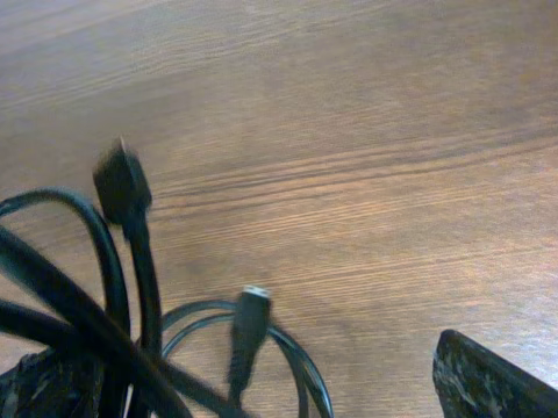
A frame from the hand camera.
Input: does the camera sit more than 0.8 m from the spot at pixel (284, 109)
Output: nope
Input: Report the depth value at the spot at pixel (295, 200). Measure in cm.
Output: 32.0 cm
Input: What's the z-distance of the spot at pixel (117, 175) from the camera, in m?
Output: 0.114 m
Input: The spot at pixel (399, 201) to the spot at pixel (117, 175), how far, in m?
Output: 0.235 m
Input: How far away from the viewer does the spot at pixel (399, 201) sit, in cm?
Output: 30.0 cm
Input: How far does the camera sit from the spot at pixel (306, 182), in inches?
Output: 12.7 in
